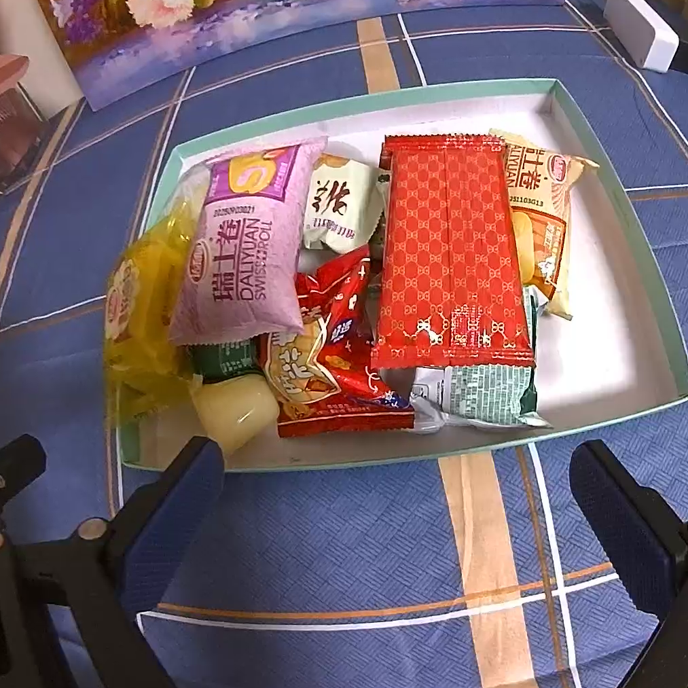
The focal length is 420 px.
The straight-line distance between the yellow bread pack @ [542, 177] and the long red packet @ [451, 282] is 8 cm.
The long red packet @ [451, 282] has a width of 5 cm.
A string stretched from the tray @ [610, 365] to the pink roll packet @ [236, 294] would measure 18 cm.
